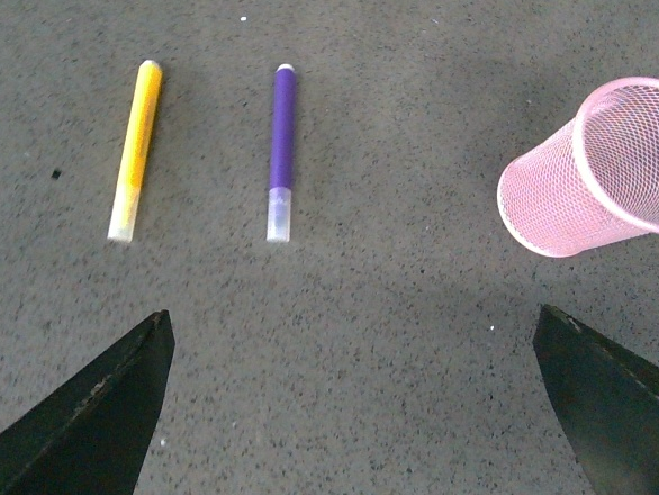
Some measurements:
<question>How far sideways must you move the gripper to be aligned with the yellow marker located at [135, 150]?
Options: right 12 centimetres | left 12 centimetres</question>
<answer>left 12 centimetres</answer>
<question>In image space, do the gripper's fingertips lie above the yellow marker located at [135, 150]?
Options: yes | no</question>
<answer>no</answer>
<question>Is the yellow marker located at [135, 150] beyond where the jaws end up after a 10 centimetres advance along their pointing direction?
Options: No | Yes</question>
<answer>Yes</answer>
